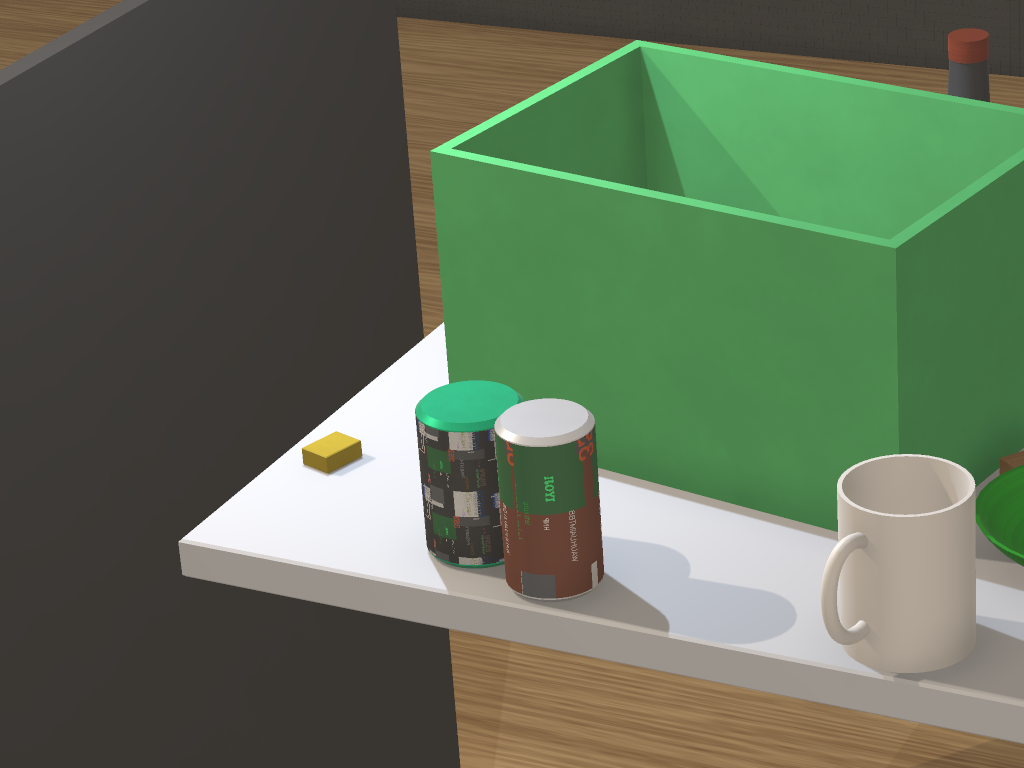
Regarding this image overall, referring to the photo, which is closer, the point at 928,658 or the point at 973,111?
the point at 928,658

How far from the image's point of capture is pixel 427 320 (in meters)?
4.79

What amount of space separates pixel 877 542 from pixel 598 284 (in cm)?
34.5

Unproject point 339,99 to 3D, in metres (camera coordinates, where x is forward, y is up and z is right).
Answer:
(2.892, 0.254, -0.154)

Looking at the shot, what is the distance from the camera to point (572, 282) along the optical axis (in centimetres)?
226.9

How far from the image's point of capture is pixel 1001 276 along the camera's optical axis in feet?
7.29

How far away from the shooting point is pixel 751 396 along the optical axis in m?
2.21

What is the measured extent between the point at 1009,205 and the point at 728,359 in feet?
0.72

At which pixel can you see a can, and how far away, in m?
(549, 499), 2.112 m

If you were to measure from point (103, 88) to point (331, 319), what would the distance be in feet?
1.46

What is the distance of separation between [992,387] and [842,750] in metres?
1.46

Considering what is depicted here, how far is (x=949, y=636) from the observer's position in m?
2.03

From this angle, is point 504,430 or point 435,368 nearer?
point 504,430

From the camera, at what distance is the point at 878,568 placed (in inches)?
79.18

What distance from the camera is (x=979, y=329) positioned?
221.2 centimetres

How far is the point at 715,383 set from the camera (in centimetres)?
222.6

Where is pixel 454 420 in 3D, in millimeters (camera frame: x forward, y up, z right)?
(2156, -24, -38)

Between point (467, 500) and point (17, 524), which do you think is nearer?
point (467, 500)
